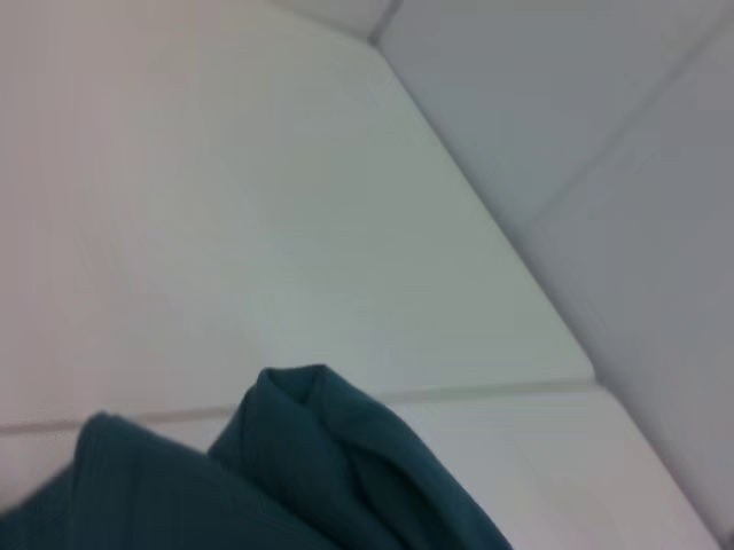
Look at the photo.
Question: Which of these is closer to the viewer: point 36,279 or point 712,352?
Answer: point 36,279

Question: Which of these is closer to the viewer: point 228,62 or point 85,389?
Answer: point 85,389

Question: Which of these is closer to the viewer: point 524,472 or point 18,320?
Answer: point 18,320

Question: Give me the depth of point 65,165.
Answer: 19.8 inches

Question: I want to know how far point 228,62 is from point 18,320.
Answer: 17.2 inches

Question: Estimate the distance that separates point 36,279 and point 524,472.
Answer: 15.5 inches

